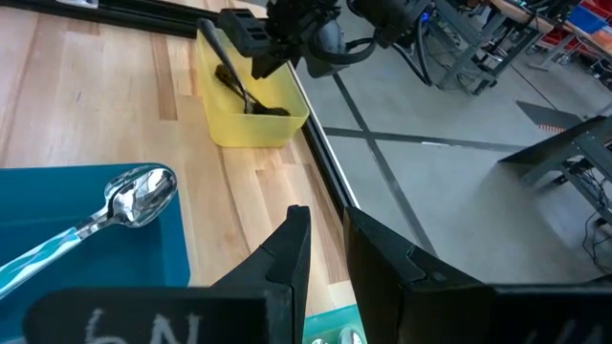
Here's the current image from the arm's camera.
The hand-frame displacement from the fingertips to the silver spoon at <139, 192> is 14.8 centimetres left, 5.2 centimetres down and 13.9 centimetres forward.
